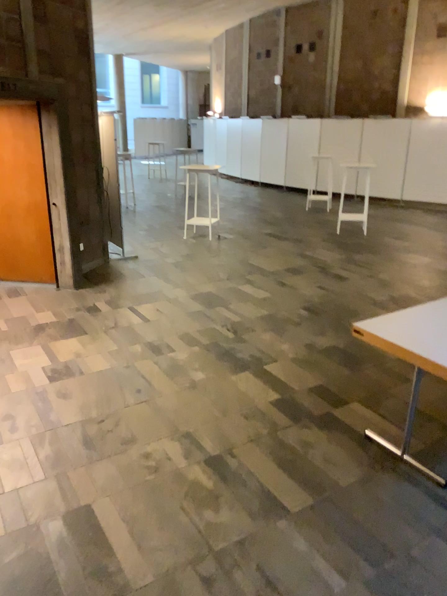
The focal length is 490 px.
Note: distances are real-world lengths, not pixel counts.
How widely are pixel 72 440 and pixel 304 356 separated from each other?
203 centimetres

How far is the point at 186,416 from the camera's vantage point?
3.33 meters

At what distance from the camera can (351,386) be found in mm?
3725

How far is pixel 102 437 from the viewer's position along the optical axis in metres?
3.09

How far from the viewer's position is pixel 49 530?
2.38 m

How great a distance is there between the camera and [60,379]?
3768 mm

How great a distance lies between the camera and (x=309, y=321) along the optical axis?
491 cm

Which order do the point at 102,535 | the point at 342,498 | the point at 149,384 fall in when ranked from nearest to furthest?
the point at 102,535, the point at 342,498, the point at 149,384

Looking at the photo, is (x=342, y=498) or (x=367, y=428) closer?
(x=342, y=498)

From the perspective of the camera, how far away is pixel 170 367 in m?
3.98

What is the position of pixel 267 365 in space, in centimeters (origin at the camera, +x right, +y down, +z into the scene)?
(37, 61, 404)

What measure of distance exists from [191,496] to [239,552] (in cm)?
43

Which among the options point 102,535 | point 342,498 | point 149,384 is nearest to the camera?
point 102,535

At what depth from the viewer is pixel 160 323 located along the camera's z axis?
190 inches

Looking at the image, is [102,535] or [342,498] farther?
[342,498]

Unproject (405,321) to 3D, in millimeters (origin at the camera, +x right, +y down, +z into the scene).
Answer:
(1129, 184, 3053)

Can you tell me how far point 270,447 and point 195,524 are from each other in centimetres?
75

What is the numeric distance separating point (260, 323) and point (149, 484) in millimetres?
2408

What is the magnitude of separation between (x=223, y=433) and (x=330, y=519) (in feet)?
2.94

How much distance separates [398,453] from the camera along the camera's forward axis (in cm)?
295

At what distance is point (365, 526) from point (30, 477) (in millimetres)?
1807

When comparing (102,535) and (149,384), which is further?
(149,384)

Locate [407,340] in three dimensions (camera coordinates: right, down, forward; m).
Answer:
(1.04, 0.27, 2.78)
